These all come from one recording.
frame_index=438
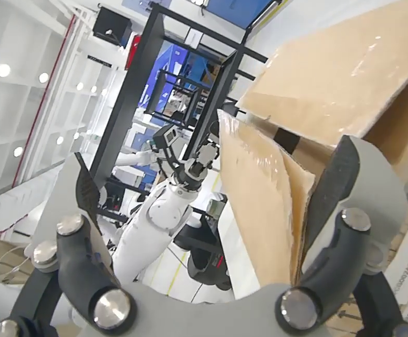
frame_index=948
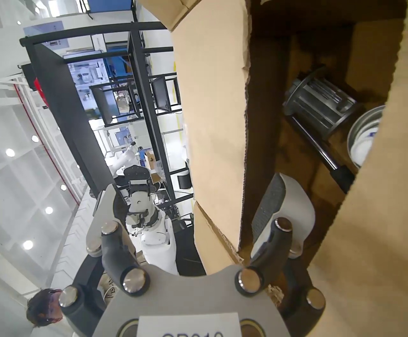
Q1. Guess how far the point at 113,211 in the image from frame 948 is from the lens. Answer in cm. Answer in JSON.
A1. {"answer_cm": 8.9}

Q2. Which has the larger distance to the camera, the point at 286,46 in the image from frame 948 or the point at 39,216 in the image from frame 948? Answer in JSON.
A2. {"answer": "point at 39,216 in the image from frame 948"}

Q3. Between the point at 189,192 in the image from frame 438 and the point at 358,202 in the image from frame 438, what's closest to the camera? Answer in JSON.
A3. {"answer": "point at 358,202 in the image from frame 438"}

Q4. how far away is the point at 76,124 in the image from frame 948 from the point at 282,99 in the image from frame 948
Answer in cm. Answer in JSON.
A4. {"answer_cm": 74.5}

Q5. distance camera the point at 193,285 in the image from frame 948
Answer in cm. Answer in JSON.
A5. {"answer_cm": 5.8}

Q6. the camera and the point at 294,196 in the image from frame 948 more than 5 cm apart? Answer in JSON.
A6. {"answer": true}

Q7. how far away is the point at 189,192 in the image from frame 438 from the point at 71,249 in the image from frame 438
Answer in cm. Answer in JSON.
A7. {"answer_cm": 53.1}

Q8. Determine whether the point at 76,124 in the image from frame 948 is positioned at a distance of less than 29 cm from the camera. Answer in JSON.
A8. {"answer": false}

